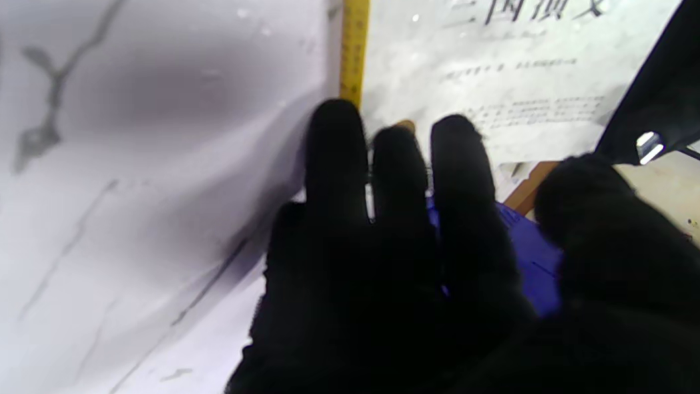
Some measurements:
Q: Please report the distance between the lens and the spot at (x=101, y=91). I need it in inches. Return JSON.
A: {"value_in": 3}
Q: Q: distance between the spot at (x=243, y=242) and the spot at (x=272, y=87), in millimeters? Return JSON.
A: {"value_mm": 55}
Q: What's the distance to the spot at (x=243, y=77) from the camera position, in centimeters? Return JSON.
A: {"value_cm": 9}
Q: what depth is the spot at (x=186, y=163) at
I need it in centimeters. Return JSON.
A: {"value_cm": 9}
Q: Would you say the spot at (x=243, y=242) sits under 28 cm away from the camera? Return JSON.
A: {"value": true}
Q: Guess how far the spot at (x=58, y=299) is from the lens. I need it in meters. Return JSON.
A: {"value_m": 0.08}
